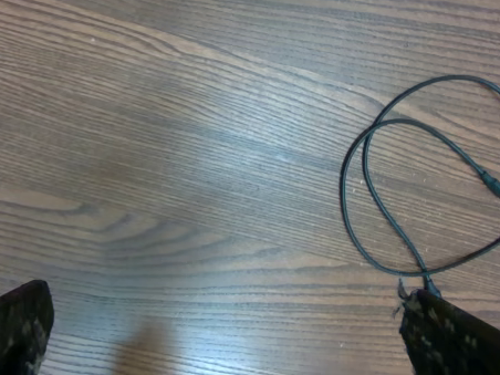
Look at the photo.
How far forward of the tool tip is the small plug at pixel (493, 185), along the tool axis? Tell me briefly. -> It's 0.24 m.
Is the small plug at pixel (493, 185) positioned to the left or right of the gripper in this frame? Tell me briefly. -> Right, as far as I can tell.
